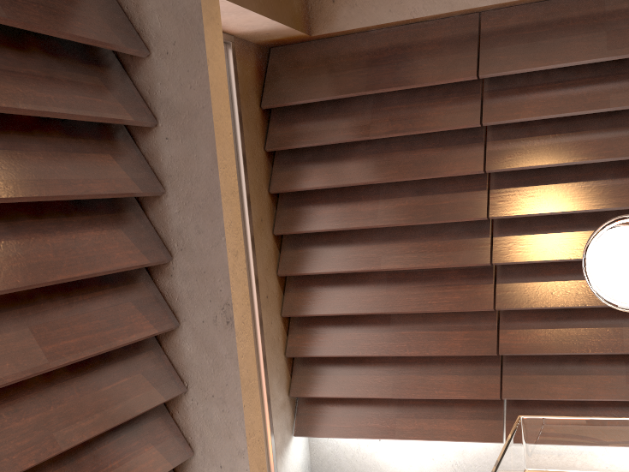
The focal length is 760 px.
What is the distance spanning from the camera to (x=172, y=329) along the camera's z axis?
7.07ft

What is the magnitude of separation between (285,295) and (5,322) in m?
1.93

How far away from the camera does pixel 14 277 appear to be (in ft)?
5.38

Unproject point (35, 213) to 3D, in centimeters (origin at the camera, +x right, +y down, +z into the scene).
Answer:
(-65, -5, 182)

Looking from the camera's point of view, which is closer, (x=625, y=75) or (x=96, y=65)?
(x=96, y=65)

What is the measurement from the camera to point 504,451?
1292mm

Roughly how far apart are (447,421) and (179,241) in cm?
165

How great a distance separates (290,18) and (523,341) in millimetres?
1653

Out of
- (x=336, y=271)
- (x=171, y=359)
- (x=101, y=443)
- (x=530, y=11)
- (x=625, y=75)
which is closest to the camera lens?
(x=101, y=443)

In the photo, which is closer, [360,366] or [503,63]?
[503,63]

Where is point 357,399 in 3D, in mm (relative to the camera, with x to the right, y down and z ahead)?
(197, 753, 3463)

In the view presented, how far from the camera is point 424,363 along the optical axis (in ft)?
10.9

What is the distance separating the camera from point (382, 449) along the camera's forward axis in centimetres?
353

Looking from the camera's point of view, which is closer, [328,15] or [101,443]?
[101,443]

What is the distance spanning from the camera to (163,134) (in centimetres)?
215

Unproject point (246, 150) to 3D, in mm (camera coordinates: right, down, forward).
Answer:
(-290, -368, 3311)

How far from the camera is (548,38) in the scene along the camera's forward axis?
3.00 meters

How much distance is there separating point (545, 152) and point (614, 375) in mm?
934

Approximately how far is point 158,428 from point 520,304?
1600mm

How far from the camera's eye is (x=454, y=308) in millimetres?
3163

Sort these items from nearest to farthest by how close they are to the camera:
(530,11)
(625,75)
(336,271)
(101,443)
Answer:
(101,443) → (625,75) → (530,11) → (336,271)

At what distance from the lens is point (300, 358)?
3.56 m

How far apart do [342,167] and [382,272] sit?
499 millimetres
